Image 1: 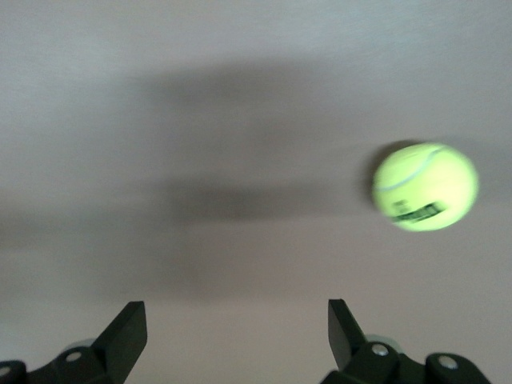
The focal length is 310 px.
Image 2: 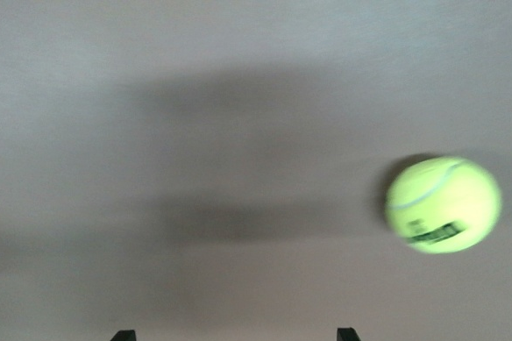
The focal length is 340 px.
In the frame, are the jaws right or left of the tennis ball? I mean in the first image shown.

left

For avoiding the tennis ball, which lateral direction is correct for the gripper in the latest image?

left

